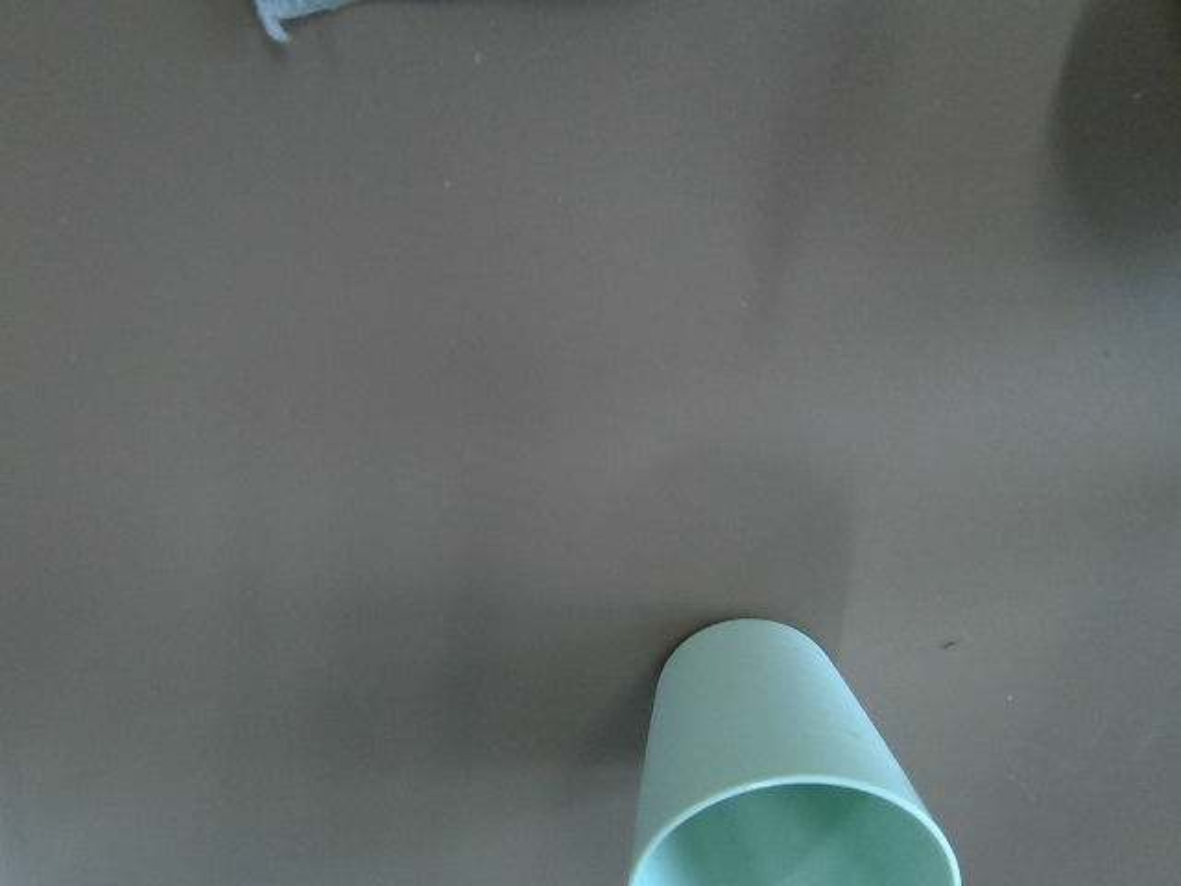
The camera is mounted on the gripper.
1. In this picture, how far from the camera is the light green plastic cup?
191 mm.
